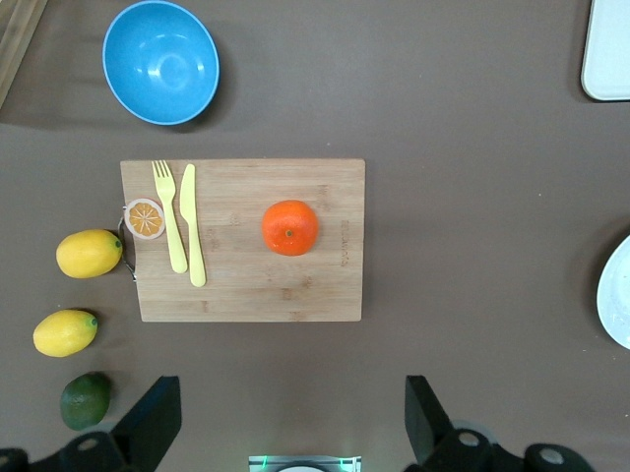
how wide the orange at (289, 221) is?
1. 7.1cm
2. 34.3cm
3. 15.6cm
1. 7.1cm
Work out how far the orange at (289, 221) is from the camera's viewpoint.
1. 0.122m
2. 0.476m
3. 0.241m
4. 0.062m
2. 0.476m
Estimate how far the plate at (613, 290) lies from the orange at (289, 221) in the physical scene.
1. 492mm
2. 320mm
1. 492mm
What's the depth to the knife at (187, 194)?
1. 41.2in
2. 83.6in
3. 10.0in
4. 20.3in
4. 20.3in
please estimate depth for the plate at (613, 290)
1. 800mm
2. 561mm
2. 561mm
